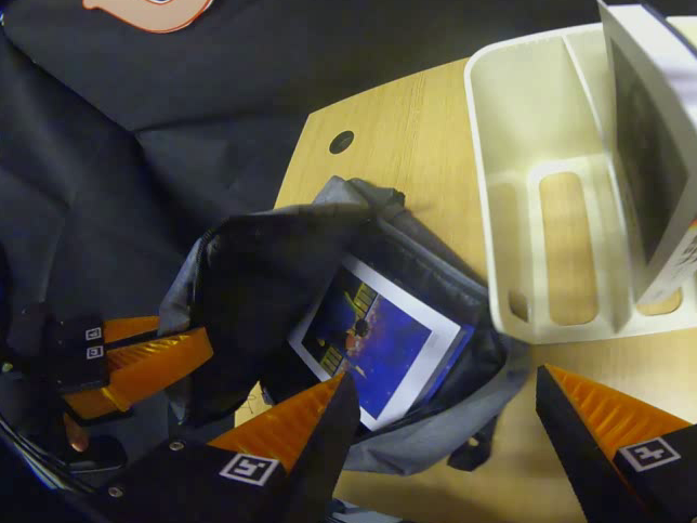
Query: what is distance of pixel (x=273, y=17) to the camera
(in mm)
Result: about 432 millimeters
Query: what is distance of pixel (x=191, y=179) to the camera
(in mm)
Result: about 922 millimeters
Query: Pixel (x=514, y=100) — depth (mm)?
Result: about 253 millimeters
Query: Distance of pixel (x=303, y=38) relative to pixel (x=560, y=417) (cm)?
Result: about 64.7 centimeters
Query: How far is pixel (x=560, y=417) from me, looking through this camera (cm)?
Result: about 10.0 centimeters
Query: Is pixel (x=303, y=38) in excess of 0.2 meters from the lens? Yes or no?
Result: yes
